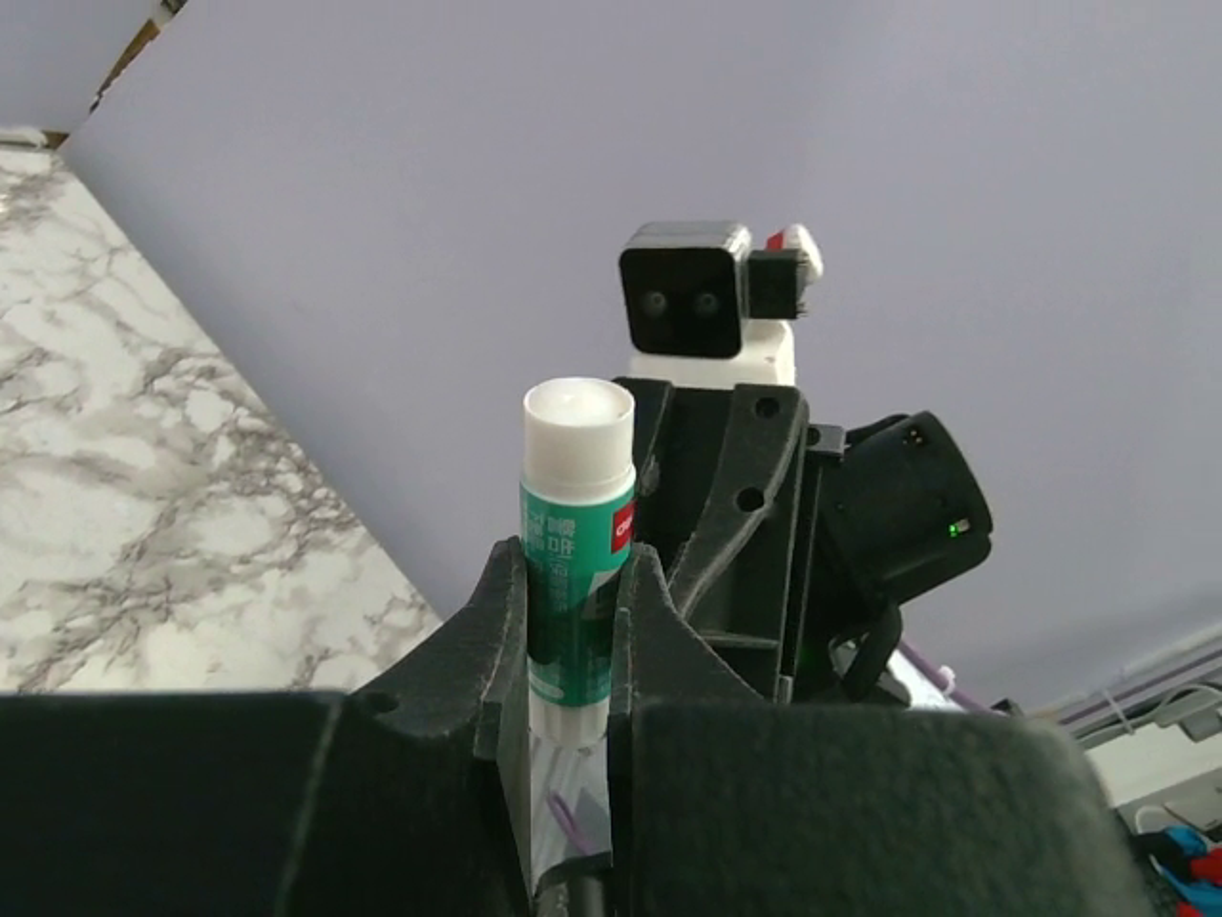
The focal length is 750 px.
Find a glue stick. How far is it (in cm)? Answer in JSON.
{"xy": [579, 476], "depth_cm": 11.8}
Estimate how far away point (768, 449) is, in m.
0.213
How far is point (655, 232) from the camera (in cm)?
25.4
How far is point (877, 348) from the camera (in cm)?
66.8
